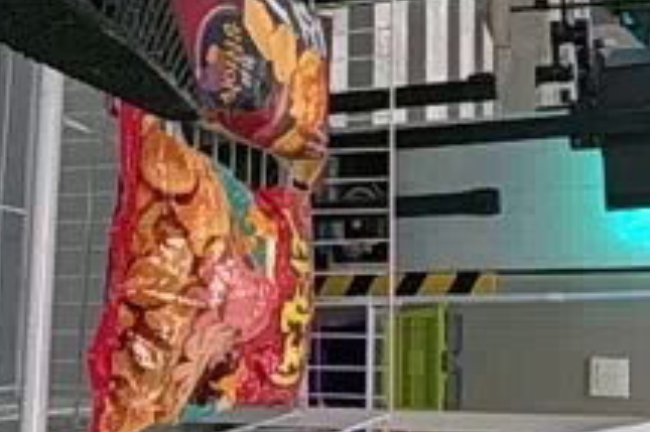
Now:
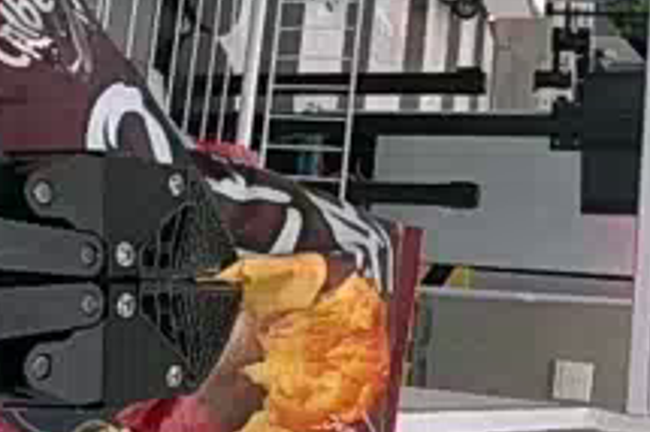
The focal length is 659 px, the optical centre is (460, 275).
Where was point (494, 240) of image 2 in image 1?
[518, 243]
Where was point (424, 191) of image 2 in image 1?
[446, 201]
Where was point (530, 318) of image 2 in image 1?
[561, 318]
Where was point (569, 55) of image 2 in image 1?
[569, 48]
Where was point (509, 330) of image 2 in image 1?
[540, 332]
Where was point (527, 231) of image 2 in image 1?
[550, 230]
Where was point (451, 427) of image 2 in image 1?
out of view
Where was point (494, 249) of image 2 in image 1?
[518, 251]
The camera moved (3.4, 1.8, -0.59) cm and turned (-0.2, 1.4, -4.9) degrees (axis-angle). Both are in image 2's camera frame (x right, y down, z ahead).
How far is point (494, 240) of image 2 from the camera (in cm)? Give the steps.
In image 1: (518, 243)
Lens distortion: small
With the camera's turn undone = (518, 243) rotated by (0.2, -1.4, 4.9) degrees = (504, 245)
Parallax in x = 504 - 494 = 10 px
Pixels from centre = 504 - 460 = 44 px
Depth = (focal length × move right - pixels from centre × move ahead) / parallax = (659 × 3.4 - 44 × (-0.59)) / 10 = (2240.6 - (-25.96)) / 10 = 2266.56 / 10 = 226.7 cm
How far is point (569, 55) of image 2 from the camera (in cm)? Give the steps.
In image 1: (569, 48)
Lens distortion: small
With the camera's turn undone = (569, 48) rotated by (0.2, -1.4, 4.9) degrees = (572, 56)
Parallax in x = 572 - 569 = 3 px, too small to triangulate
Estimated depth ≈ 949.4 cm
